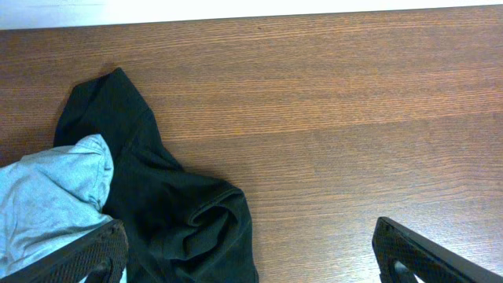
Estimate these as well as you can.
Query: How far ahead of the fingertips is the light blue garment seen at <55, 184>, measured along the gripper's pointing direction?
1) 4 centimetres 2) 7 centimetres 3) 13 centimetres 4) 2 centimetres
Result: 3
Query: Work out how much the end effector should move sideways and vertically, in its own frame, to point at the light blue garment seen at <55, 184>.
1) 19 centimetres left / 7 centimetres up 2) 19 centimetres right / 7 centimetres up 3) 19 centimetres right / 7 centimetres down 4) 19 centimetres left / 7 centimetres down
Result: 4
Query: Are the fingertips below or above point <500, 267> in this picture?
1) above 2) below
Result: 1
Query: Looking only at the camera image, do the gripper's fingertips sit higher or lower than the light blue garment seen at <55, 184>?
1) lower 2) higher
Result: 1
